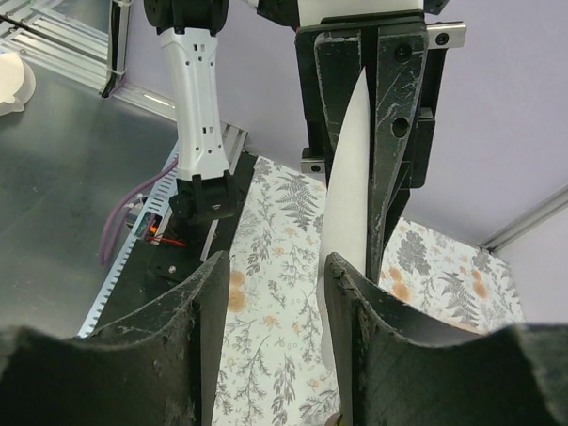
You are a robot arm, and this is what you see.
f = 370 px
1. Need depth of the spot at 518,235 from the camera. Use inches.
Around 37.2 in.
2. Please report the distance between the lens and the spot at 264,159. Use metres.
Around 0.825 m.
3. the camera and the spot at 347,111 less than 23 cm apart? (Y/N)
Y.
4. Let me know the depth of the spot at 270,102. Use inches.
Around 30.9 in.
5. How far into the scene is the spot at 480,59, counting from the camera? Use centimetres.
Around 66.4 cm.
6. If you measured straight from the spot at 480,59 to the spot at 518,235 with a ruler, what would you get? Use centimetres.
Around 50.3 cm.
